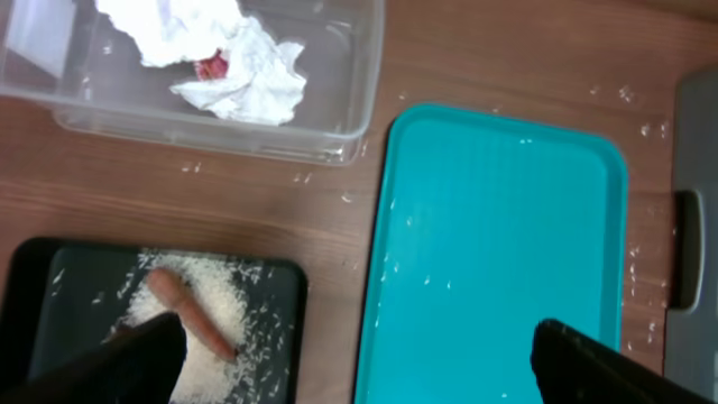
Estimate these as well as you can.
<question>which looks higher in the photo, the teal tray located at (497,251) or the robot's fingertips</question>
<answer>In the photo, the teal tray located at (497,251) appears higher than the robot's fingertips.</answer>
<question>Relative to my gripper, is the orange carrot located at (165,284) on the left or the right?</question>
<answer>Left, I think.</answer>
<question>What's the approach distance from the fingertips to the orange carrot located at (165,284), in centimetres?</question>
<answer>Around 21.0 cm to go.</answer>
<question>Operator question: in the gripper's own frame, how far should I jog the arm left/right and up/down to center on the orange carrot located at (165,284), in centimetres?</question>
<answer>Shift 18.8 cm left and 15.4 cm down.</answer>
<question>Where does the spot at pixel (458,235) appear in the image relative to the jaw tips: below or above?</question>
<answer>In the image, the spot at pixel (458,235) is above the jaw tips.</answer>
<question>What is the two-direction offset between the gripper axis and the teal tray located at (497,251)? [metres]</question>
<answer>Go 0.162 m right and 0.167 m down.</answer>
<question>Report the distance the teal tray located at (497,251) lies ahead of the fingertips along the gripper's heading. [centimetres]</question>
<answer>Close to 28.9 cm.</answer>
